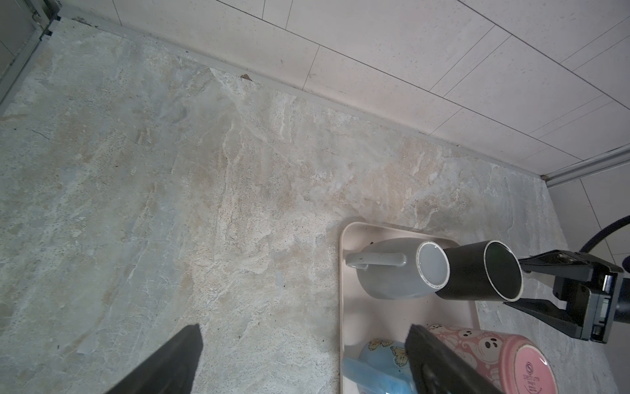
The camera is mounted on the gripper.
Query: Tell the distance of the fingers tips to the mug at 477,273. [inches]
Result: 13.1
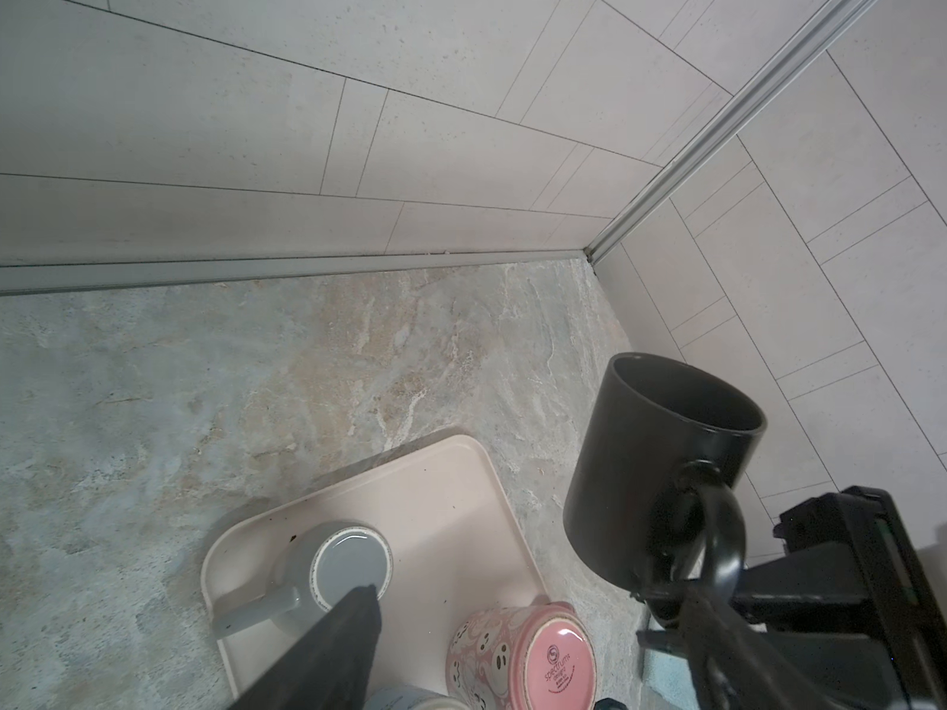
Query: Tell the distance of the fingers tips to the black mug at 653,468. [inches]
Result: 4.0
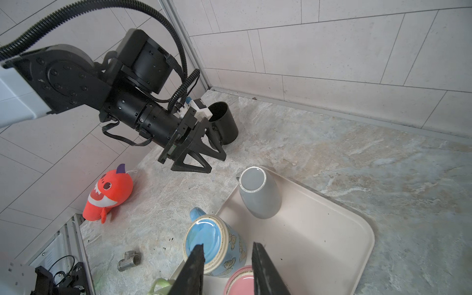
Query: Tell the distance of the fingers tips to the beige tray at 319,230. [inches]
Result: 11.5
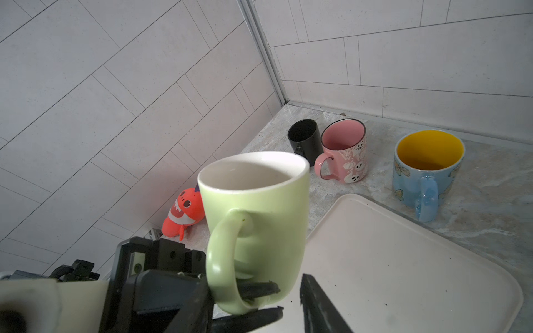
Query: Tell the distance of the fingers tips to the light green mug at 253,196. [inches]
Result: 1.7
